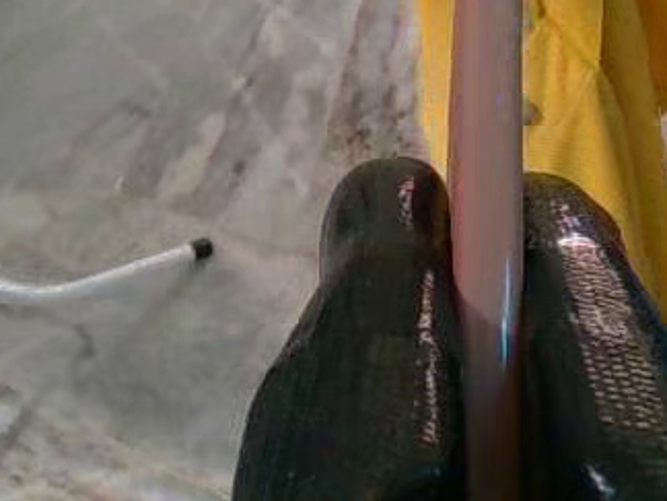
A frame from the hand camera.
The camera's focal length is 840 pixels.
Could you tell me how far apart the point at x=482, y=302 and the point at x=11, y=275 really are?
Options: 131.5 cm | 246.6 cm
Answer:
131.5 cm
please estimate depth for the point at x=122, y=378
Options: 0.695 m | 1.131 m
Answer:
1.131 m
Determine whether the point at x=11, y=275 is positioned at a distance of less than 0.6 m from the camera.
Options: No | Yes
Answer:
No
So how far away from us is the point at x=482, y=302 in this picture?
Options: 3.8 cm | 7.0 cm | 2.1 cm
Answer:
7.0 cm
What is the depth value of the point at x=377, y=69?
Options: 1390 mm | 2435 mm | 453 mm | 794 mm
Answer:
1390 mm
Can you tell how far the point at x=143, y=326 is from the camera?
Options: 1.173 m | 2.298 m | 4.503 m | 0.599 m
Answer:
1.173 m
